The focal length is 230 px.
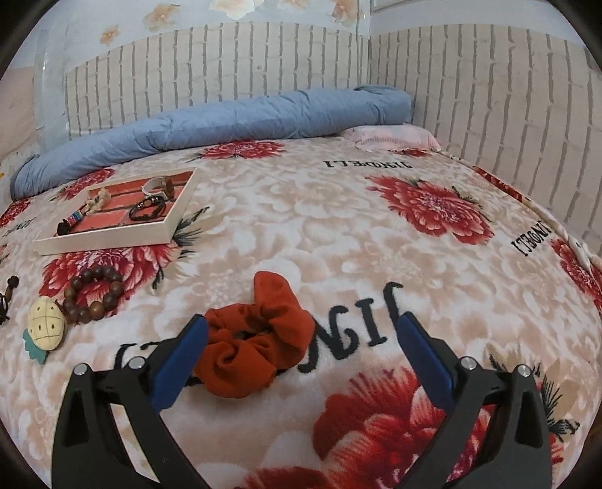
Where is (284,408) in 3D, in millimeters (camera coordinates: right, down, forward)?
(-12, 109, 129)

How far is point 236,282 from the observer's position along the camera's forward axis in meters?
0.227

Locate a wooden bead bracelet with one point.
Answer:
(94, 297)

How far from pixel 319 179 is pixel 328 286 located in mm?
291

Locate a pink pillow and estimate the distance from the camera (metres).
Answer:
(391, 135), 0.773 metres

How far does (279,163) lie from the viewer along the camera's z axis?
0.535 metres

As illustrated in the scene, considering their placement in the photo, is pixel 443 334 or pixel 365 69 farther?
pixel 365 69

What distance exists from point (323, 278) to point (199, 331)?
0.155 m

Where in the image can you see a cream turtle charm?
[47,327]

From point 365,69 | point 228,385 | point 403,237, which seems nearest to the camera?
point 228,385

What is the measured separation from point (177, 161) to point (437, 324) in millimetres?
717

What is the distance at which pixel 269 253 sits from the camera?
263 mm

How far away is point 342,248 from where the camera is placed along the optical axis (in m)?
0.276

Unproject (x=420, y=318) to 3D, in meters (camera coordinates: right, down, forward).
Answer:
(0.112, 0.067, 0.190)

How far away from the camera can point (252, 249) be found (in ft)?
0.883

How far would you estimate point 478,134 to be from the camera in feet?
1.937

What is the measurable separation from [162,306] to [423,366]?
0.735 feet

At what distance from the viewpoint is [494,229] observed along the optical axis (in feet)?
1.148

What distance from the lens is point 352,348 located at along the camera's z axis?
169 mm

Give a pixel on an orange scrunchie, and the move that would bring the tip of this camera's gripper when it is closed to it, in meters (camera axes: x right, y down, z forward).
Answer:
[256, 350], offset (-0.029, 0.026, 0.000)

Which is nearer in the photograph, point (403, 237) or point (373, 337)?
point (373, 337)
